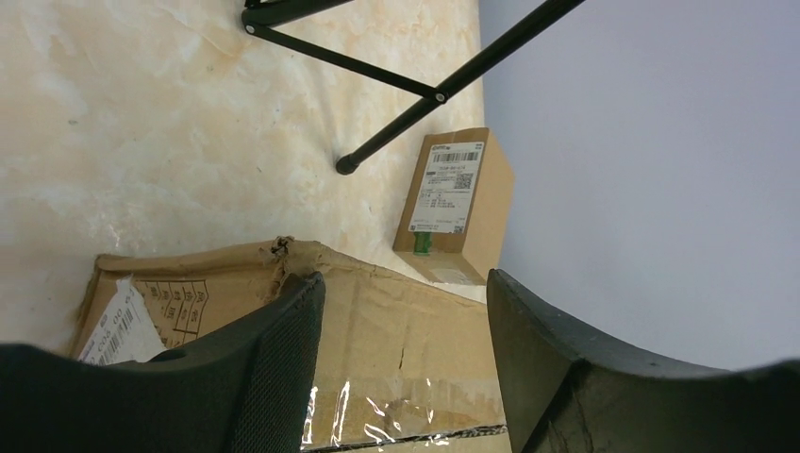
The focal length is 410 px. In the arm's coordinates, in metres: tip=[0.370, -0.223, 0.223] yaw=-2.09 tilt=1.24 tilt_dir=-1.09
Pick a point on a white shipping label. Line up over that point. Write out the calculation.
White shipping label: at (440, 214)
Spot straight below the gripper: (351, 276)
Offset right in the image ≈ 0.317 m
Offset up in the image ≈ 0.052 m
Image right, in the arm's axes = (cos(yaw), sin(yaw)) = (cos(-2.09), sin(-2.09)) = (-0.496, -0.868)
Image up, in the arm's axes = (-sin(yaw), cos(yaw)) = (0.868, -0.496)
Move = offset right × image right + offset up × image up = 0.317 × (-0.496, -0.868) + 0.052 × (0.868, -0.496) = (-0.112, -0.301) m
New position = tip + move = (0.370, -0.223) + (-0.112, -0.301) = (0.258, -0.524) m
Length of the move = √((-0.112)² + (-0.301)²) = 0.321 m
Lined up to begin with (within 0.02 m)? 0.321 ≥ 0.02, so no
